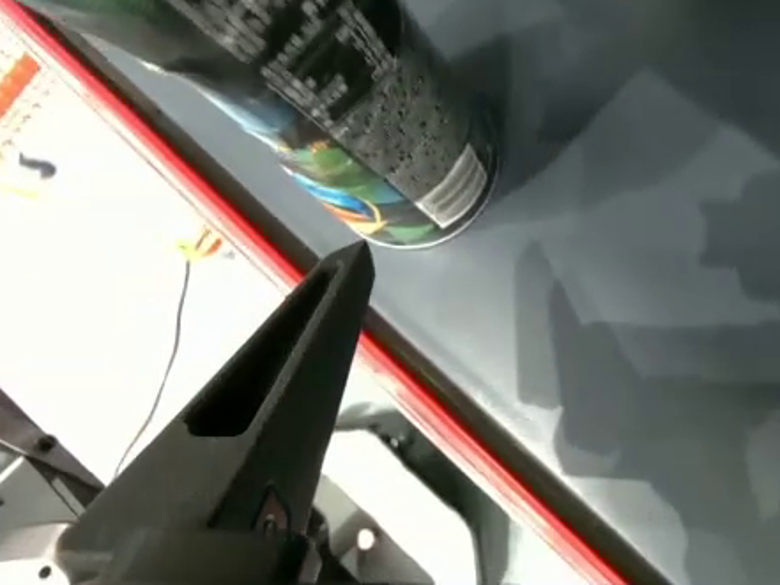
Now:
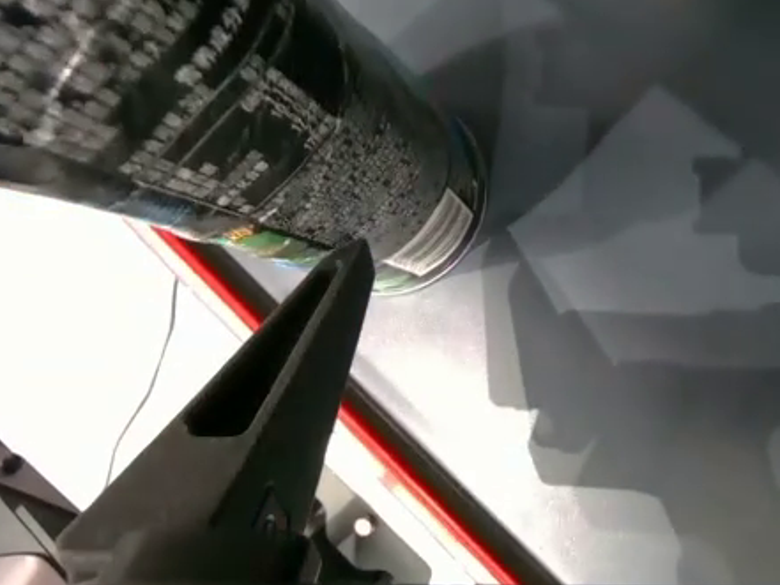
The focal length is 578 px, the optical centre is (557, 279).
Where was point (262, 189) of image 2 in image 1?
[341, 108]
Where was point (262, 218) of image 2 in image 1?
[337, 134]
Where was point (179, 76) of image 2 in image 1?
[304, 7]
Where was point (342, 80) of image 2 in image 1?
[399, 29]
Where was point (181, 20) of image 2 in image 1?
out of view
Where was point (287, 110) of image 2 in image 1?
[363, 45]
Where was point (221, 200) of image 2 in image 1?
[314, 112]
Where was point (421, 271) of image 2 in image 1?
[443, 222]
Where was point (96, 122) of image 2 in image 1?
[256, 35]
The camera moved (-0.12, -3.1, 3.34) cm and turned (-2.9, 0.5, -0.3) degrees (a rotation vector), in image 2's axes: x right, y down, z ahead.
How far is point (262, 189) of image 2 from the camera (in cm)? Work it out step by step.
Match in image 1: (341, 108)
Lens distortion: small
Without the rotation = (341, 108) rotated by (2.9, -0.5, 0.3) degrees = (333, 74)
Shift in y = 74 - 189 = -115 px
Pixels from centre = 74 - 279 = -205 px
Depth = (focal length * move down - pixels from centre * move ahead) / shift = (578 * (-3.1) - (-205) * 3.34) / (-115) = (-1791.8 - (-684.7)) / (-115) = -1107.1 / (-115) = 9.6 cm
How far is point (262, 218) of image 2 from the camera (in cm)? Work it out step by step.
Match in image 1: (337, 134)
Lens distortion: small
Without the rotation = (337, 134) rotated by (2.9, -0.5, 0.3) degrees = (329, 101)
Shift in y = 101 - 218 = -117 px
Pixels from centre = 101 - 279 = -178 px
Depth = (focal length * move down - pixels from centre * move ahead) / shift = (578 * (-3.1) - (-178) * 3.34) / (-117) = (-1791.8 - (-594.52)) / (-117) = -1197.28 / (-117) = 10.2 cm
